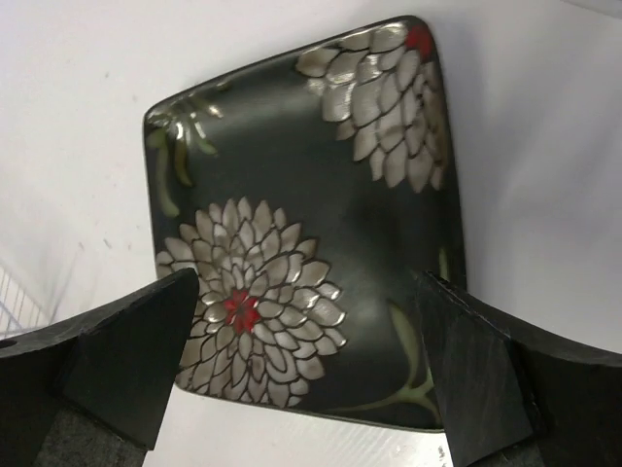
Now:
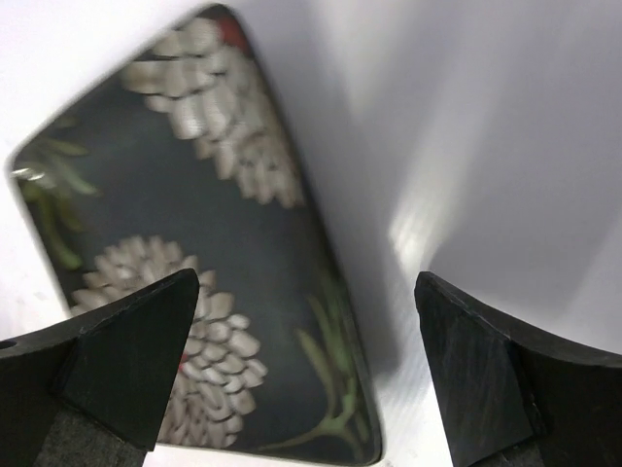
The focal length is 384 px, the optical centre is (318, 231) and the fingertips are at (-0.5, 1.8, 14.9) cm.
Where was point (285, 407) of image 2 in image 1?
[362, 374]
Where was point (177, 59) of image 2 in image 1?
[358, 53]
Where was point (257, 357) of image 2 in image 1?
[336, 327]
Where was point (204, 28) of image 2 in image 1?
[397, 30]
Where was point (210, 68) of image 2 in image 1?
[381, 65]
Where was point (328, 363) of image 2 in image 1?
[417, 339]
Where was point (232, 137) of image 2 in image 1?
[379, 126]
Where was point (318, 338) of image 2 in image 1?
[411, 315]
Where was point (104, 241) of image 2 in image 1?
[210, 198]
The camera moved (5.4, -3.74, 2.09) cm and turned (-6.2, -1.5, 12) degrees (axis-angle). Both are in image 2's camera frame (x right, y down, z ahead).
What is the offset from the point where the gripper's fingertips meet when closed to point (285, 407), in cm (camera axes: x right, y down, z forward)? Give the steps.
In image 1: (362, 374)
Lens distortion: small
With the camera's turn undone = (362, 374) rotated by (6.2, 1.5, -12) degrees = (394, 316)
Parallax in x = 394 − 285 = 109 px
Pixels from centre = 394 − 318 = 76 px
Depth = (focal length × move right − pixels from centre × move ahead) / parallax = (384 × 5.4 − 76 × 2.09) / 109 = (2073.6 − 158.84) / 109 = 1914.76 / 109 = 17.6 cm
Right of the camera = (x − centre x) × depth / focal length = (285 − 318) × 17.6 / 384 = -1.5 cm
Down from the camera = (y − centre y) × depth / focal length = (407 − 231) × 17.6 / 384 = 8.1 cm
From the fingertips = (right, down, depth) − fingertips = (-1.5, 8.1, 17.6) − (-0.5, 1.8, 14.9) = (-1.0, 6.3, 2.7) cm
Between the fingers? no
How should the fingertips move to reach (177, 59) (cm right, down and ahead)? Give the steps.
In image 1: (358, 53)
Lens distortion: small
With the camera's turn undone = (358, 53) rotated by (6.2, 1.5, -12) degrees = (326, -6)
Parallax in x = 326 − 177 = 149 px
Pixels from centre = 326 − 318 = 8 px
Depth = (focal length × move right − pixels from centre × move ahead) / parallax = (384 × 5.4 − 8 × 2.09) / 149 = (2073.6 − 16.72) / 149 = 2056.88 / 149 = 13.8 cm
Right of the camera = (x − centre x) × depth / focal length = (177 − 318) × 13.8 / 384 = -5.1 cm
Down from the camera = (y − centre y) × depth / focal length = (59 − 231) × 13.8 / 384 = -6.2 cm
From the fingertips = (right, down, depth) − fingertips = (-5.1, -6.2, 13.8) − (-0.5, 1.8, 14.9) = (-4.6, -8.0, -1.1) cm
Between the fingers? no
